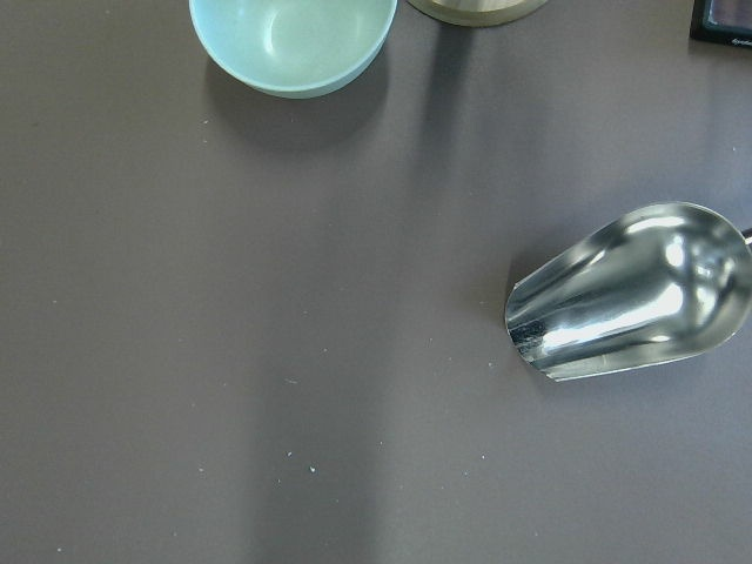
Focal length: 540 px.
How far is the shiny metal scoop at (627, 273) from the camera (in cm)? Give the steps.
Actual size: about 9.5 cm
Endpoints: (618, 219), (644, 365)
Size in the image = sqrt((644 - 618)^2 + (365 - 219)^2) = 148 px
Distance from the camera = focal length * actual size / size in the image = 540 * 9.5 / 148 = 34.7 cm
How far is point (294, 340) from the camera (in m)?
0.390
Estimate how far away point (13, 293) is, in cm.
40.4
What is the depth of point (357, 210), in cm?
39.2
